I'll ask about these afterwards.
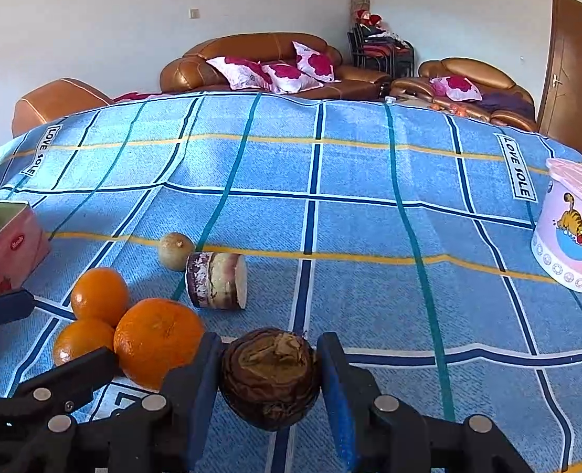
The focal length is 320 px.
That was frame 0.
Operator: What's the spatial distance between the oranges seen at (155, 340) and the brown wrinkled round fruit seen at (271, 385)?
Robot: 6.3 centimetres
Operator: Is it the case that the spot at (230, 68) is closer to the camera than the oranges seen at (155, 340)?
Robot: No
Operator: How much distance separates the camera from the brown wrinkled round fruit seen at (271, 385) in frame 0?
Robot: 9.5 centimetres
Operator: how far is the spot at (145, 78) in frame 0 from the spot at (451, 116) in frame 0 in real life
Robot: 246.9 centimetres
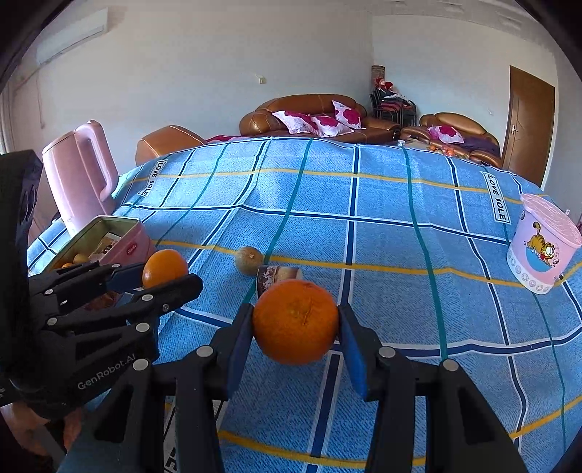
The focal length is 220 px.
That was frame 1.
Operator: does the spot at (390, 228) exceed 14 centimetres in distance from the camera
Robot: Yes
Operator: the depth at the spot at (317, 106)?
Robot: 240.6 centimetres
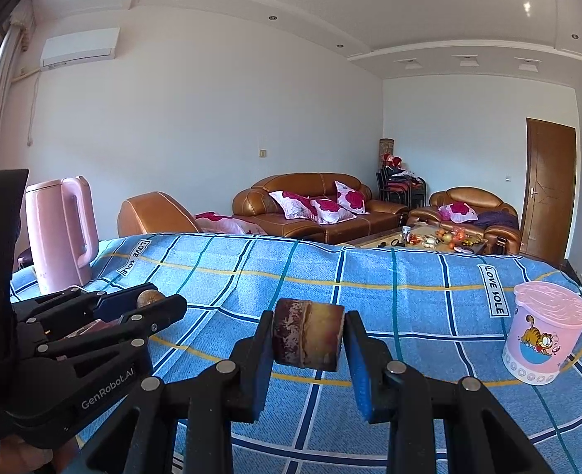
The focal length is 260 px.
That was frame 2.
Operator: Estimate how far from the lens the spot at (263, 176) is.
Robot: 284.1 centimetres
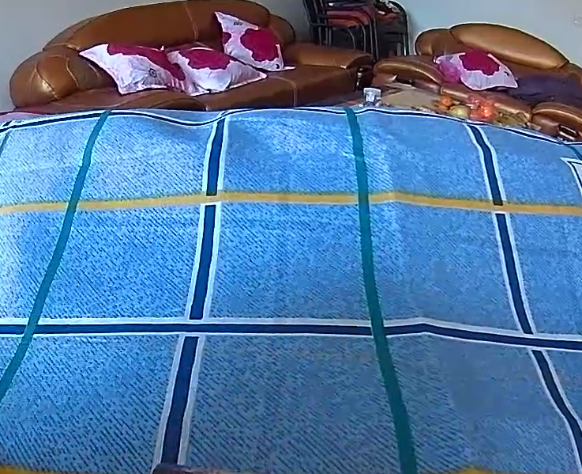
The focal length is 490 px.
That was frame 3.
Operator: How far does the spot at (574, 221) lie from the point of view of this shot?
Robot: 24.8 centimetres
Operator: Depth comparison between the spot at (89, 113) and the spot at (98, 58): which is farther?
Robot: The spot at (98, 58)
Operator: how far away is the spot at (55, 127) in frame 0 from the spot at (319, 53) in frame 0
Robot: 298.7 centimetres
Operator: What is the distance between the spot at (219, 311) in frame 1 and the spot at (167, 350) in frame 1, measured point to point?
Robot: 5.4 centimetres
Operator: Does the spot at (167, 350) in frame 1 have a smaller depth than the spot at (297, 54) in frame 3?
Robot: Yes
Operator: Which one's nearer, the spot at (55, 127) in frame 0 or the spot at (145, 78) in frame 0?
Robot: The spot at (55, 127) in frame 0
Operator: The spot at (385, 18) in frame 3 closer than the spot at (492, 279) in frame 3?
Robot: No
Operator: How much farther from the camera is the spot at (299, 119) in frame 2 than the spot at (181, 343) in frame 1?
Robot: 285.0 centimetres
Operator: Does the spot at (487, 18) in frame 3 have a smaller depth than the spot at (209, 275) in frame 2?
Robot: No
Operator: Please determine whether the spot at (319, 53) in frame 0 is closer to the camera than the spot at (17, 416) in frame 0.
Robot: No
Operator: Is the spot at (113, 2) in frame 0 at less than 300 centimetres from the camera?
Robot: Yes
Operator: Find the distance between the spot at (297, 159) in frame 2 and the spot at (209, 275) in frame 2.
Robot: 289.7 centimetres
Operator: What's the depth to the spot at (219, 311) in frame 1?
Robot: 16.9 centimetres
